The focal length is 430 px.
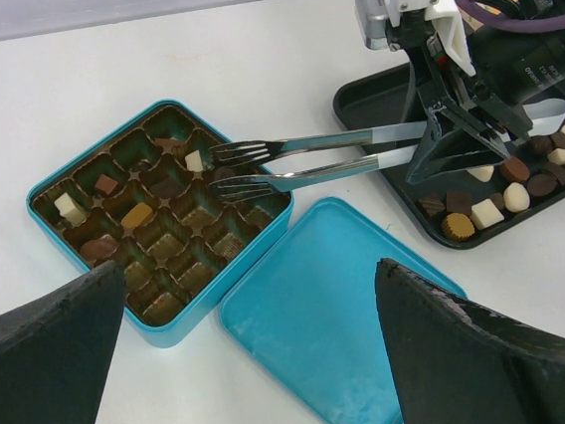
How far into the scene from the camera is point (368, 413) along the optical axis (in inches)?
14.56

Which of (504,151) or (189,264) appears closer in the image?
(504,151)

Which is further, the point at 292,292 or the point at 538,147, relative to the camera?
the point at 538,147

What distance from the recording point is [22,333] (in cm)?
8.1

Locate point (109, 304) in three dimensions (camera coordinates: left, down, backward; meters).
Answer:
(0.053, 0.028, -0.127)

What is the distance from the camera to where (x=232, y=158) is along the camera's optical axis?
1.294 ft

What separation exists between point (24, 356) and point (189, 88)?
49.0cm

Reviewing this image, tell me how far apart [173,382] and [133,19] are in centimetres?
48.5

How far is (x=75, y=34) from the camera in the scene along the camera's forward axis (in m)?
0.55

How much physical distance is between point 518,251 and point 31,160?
1.757ft

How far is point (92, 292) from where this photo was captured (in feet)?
0.37

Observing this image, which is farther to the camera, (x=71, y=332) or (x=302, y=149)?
(x=302, y=149)

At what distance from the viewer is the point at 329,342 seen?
394mm

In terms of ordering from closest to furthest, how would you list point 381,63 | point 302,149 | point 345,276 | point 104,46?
point 302,149 < point 345,276 < point 104,46 < point 381,63

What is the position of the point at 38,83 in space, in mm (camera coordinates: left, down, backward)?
(299, -157, -504)

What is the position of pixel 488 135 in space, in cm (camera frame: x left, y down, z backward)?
(-14.4, -5.3, -31.0)

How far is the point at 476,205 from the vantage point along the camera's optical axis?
1.556 ft

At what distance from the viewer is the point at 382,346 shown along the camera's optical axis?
39.9 centimetres

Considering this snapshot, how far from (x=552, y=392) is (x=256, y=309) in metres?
0.35

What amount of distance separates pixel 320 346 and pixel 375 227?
0.456 feet

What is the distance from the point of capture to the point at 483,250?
467 millimetres

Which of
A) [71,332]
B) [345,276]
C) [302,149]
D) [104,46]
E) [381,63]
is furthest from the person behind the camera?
[381,63]
